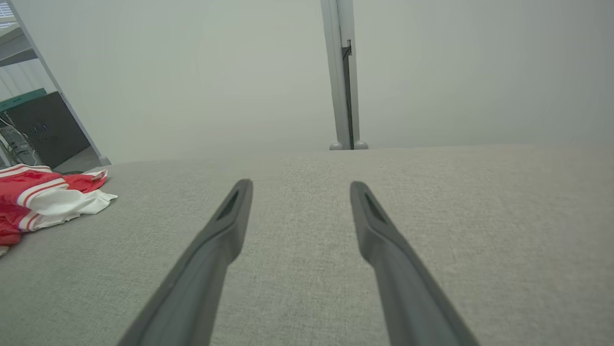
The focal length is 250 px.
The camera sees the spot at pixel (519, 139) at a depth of 59.0 centimeters.
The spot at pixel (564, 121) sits 54.2 centimeters from the camera.
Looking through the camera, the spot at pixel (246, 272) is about 22.4 centimeters away.
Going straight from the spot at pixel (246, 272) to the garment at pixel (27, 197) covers 34.9 centimeters.
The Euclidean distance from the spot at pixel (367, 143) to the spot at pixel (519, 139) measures 36.0 centimeters.
